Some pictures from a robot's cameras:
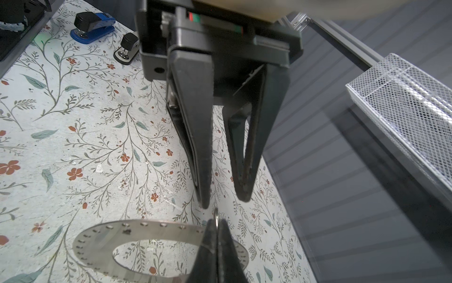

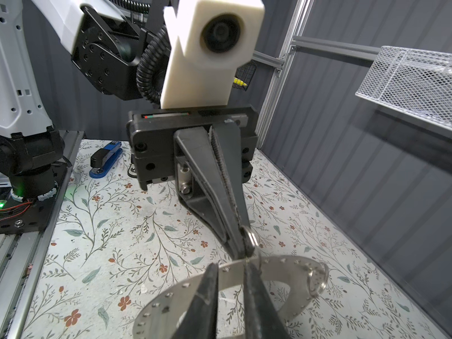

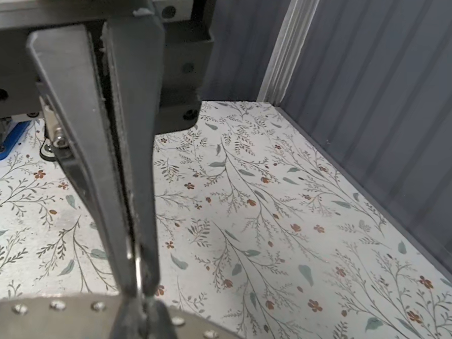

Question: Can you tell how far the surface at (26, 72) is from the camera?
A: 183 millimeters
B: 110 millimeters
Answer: B

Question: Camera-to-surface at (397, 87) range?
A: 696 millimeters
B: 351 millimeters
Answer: A

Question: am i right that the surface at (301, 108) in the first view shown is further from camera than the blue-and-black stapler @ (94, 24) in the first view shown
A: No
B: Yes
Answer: B

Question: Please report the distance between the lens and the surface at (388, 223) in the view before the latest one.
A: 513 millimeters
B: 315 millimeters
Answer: A

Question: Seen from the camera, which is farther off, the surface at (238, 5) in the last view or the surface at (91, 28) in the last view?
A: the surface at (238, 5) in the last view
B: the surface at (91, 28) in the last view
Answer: A

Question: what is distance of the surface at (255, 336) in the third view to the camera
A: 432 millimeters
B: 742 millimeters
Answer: A

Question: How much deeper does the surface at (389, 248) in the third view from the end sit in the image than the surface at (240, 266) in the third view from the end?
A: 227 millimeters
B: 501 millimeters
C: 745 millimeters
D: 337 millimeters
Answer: D

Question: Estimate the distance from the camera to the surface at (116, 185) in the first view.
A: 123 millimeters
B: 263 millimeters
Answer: B

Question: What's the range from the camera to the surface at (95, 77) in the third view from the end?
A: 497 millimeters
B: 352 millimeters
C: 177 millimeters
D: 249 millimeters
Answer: B

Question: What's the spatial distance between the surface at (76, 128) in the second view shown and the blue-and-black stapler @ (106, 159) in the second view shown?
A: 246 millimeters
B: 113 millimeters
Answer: A

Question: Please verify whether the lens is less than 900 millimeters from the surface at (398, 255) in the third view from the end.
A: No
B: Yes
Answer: B

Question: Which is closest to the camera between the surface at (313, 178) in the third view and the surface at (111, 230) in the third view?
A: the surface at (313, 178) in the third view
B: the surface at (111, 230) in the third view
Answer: B

